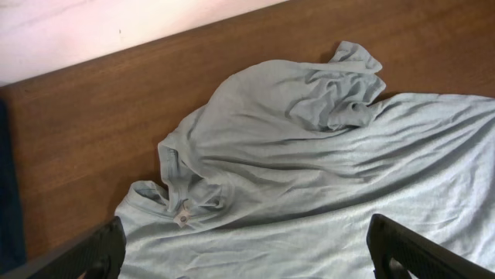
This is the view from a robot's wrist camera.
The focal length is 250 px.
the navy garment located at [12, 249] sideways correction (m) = left 0.25
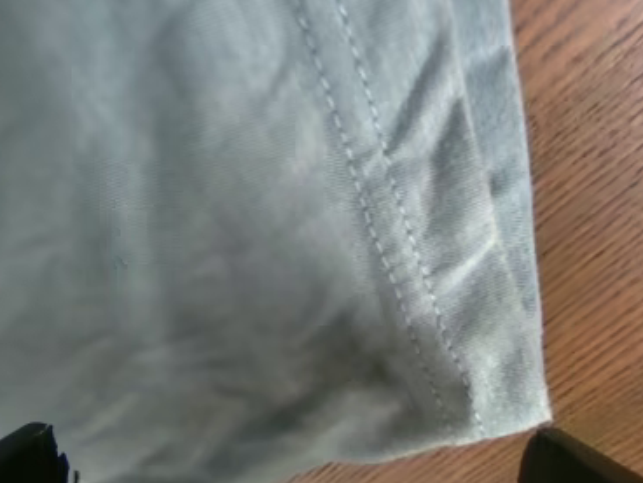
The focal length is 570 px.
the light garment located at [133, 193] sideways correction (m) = left 0.03
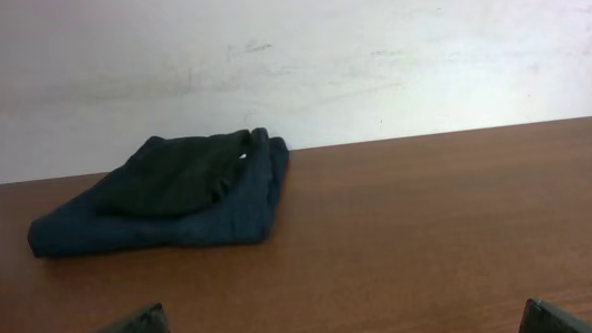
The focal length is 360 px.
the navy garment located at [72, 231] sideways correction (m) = left 0.30
